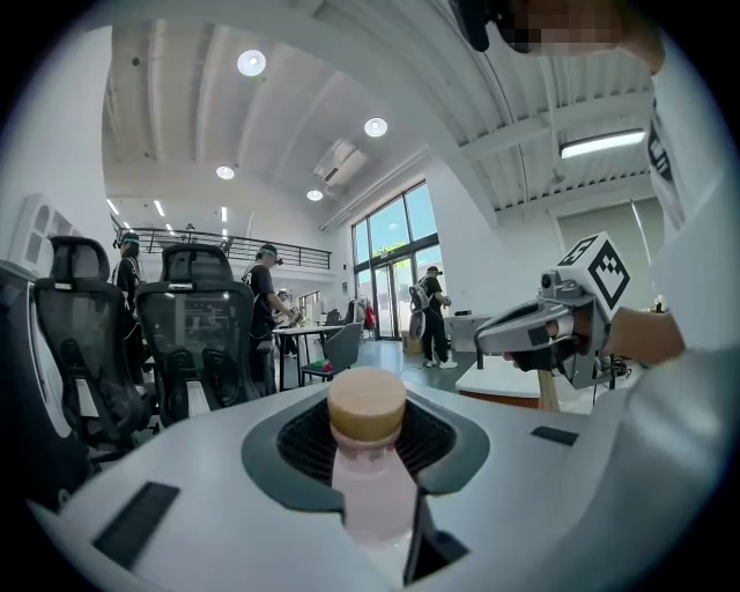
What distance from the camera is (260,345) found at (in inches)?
34.06

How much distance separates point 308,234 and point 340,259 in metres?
1.624

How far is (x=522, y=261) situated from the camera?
2.461 m

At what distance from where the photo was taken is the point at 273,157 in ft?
13.113

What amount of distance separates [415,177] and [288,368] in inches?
210.13

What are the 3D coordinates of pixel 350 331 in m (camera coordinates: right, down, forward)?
(-0.132, 0.286, 1.399)

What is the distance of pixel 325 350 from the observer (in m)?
1.262

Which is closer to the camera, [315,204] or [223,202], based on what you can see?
[223,202]

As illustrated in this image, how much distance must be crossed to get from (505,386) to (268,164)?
6.861m

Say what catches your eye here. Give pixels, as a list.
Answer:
- bottle (368, 463)

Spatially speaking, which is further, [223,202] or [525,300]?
[223,202]

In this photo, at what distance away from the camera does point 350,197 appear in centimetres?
545.4

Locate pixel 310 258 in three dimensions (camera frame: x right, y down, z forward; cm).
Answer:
(-215.4, -144.9, 636.4)

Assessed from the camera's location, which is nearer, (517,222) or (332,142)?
(517,222)

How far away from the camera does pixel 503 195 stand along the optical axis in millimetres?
2221

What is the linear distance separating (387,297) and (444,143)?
419.2 cm

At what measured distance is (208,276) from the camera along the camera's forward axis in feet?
1.669

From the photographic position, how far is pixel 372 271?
221.53 inches
